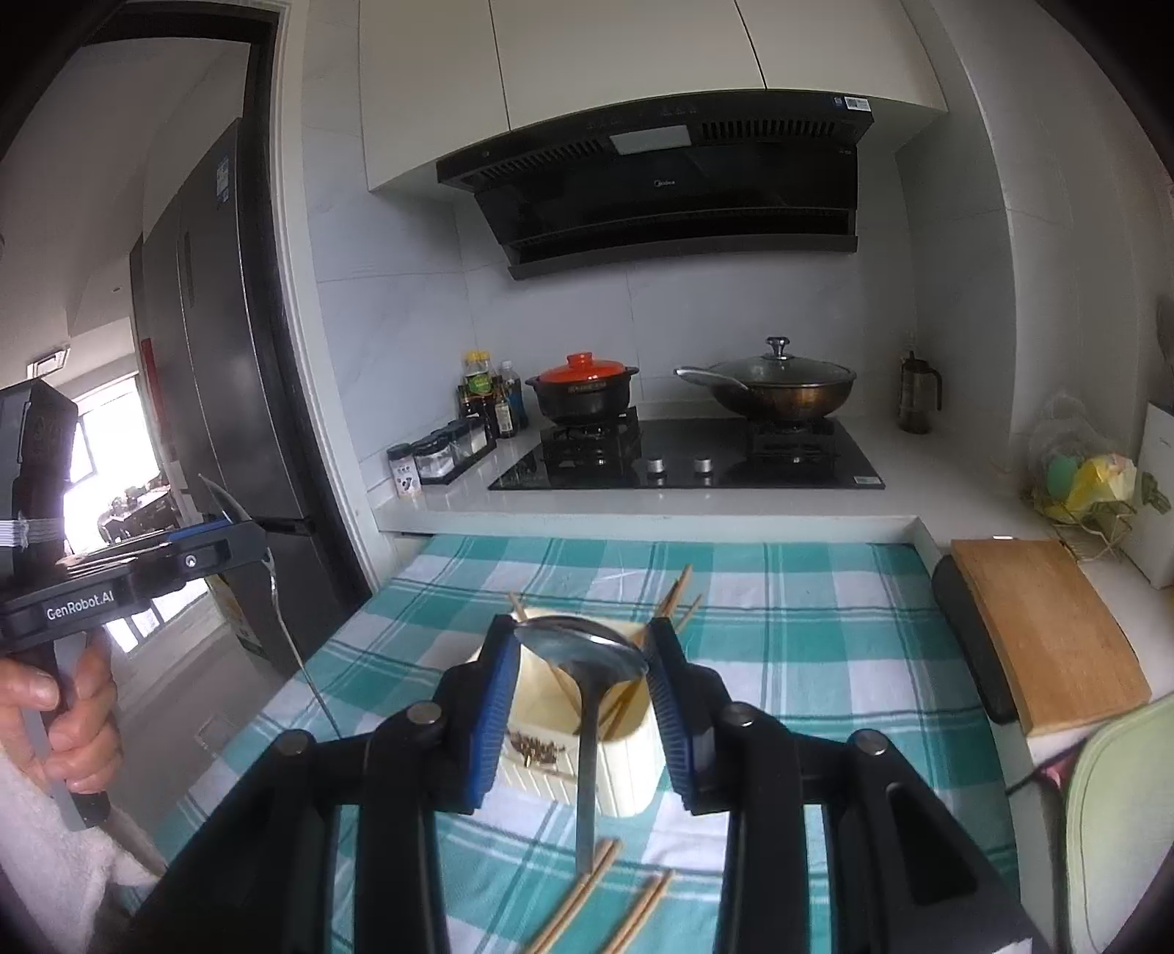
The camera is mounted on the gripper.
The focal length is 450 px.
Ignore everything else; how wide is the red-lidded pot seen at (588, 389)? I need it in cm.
Approx. 21.8 centimetres
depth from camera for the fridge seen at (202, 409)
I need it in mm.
Approx. 944 millimetres
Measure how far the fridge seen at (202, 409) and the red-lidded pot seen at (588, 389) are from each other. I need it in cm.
Approx. 111.6 centimetres
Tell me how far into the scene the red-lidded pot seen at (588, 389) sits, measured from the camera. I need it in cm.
Approx. 90.1 centimetres
